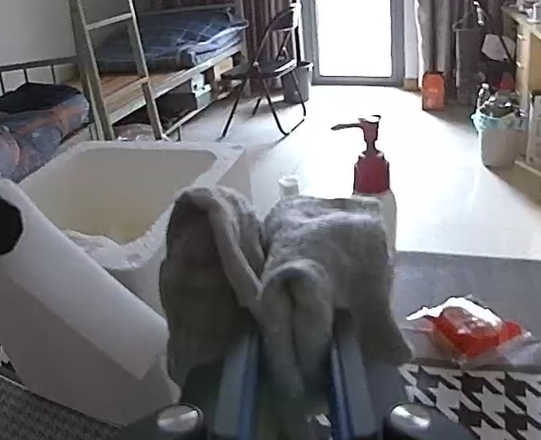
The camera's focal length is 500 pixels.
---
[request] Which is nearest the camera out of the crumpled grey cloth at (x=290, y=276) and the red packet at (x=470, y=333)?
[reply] The crumpled grey cloth.
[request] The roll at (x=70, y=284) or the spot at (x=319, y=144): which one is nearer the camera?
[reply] The roll at (x=70, y=284).
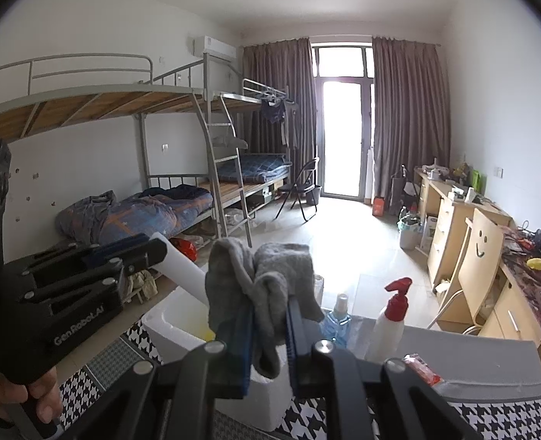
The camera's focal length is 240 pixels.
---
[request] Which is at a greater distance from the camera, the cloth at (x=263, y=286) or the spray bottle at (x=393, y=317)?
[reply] The spray bottle.
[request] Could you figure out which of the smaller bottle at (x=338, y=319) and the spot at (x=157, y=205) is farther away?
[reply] The spot at (x=157, y=205).
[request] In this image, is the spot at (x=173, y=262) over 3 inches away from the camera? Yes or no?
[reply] Yes.
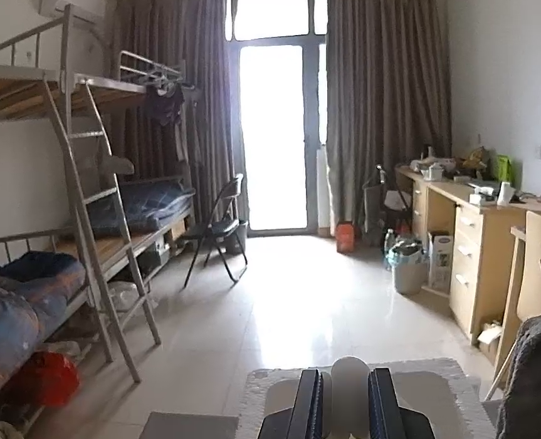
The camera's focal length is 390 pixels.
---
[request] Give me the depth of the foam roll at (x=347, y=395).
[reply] Around 4.5 inches.
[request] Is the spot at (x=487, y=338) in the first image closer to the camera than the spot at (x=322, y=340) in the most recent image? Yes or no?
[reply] Yes.
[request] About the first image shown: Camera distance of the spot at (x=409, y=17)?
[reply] Around 133.3 inches.
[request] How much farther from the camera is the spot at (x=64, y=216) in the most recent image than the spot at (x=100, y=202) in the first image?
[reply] 100.0 inches.
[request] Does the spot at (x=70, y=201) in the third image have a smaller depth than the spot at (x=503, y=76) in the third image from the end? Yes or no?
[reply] Yes.
